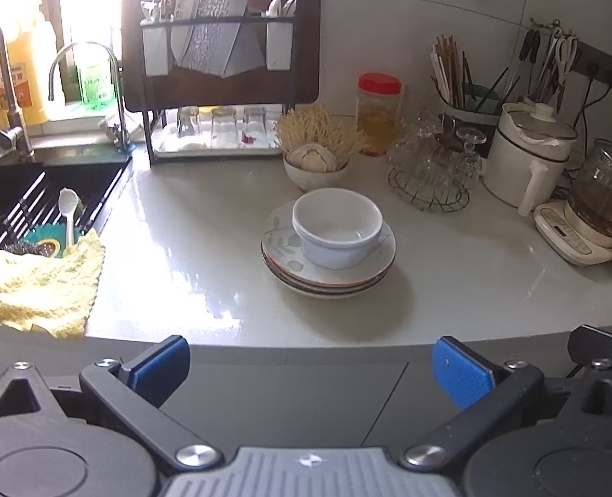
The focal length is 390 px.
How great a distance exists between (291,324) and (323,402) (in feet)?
0.550

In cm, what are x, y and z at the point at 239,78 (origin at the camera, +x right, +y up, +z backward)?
(-12.9, 32.8, -69.3)

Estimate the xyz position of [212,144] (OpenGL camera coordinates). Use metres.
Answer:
(-0.198, 0.221, -0.789)

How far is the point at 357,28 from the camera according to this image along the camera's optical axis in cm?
73.1

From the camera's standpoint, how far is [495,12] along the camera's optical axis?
27.26 inches

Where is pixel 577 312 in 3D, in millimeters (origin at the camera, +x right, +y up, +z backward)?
(446, -105, -519)

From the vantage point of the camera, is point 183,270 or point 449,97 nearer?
point 183,270

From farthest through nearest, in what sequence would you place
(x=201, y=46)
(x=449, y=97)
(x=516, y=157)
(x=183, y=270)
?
(x=449, y=97), (x=516, y=157), (x=201, y=46), (x=183, y=270)

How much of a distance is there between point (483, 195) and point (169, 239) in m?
0.617

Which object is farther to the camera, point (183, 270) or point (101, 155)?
point (101, 155)

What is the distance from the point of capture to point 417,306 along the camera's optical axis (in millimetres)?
516

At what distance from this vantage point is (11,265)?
0.481m

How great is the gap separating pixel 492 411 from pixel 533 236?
0.713 metres

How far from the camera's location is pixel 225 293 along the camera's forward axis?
1.661 feet

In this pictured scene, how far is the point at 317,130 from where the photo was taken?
0.667 meters

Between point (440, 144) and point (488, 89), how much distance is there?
362 millimetres

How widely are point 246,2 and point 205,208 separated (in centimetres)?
36.6

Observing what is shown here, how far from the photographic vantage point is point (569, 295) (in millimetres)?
547

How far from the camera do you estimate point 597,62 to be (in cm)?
73.7

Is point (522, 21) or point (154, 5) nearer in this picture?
point (154, 5)

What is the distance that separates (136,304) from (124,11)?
1.785ft

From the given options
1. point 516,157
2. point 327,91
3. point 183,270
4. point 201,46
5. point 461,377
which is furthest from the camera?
point 327,91

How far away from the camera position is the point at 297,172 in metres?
0.636
